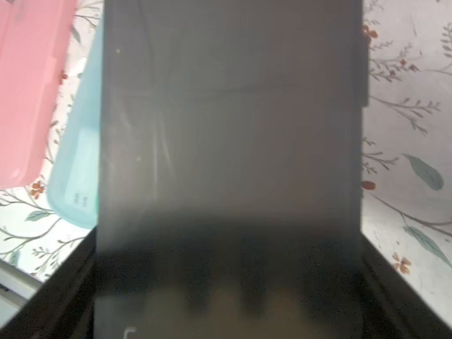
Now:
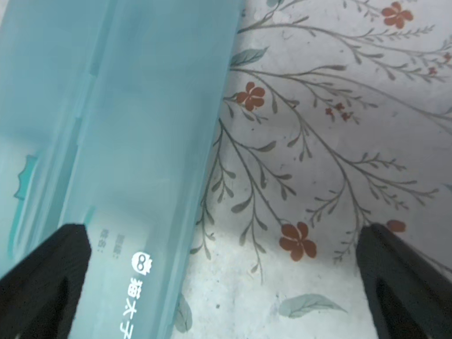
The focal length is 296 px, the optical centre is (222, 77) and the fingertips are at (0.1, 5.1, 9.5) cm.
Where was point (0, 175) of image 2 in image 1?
[89, 155]
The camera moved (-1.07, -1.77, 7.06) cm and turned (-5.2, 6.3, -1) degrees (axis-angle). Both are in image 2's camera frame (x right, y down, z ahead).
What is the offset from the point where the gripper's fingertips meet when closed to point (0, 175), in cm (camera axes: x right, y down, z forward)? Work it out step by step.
Same point in image 1: (89, 155)
Lens distortion: small
With the camera's turn undone = (89, 155) rotated by (5.2, -6.3, 1) degrees = (50, 128)
Shift in x = 50 − 0 = 50 px
Pixels from centre = 50 − 222 = -172 px
Depth = (focal length × move right − pixels from centre × move ahead) ÷ shift = (296 × (-1.07) − (-172) × 7.06) ÷ 50 = (-316.72 − (-1214.32)) ÷ 50 = 897.6 ÷ 50 = 18.0 cm
Right of the camera ≈ -13.6 cm
Down from the camera ≈ 5.6 cm
Offset = (right, down, depth) − fingertips = (-13.6, 5.6, 18.0) − (0.1, 5.1, 9.5) = (-13.7, 0.5, 8.5) cm
Between the fingers? no
